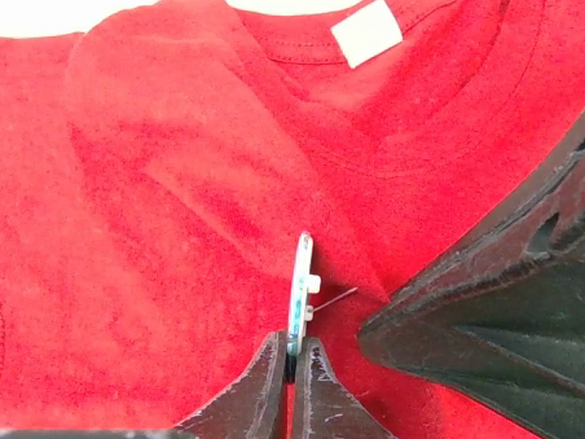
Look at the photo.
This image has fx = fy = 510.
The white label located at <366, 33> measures 2.9 centimeters across.
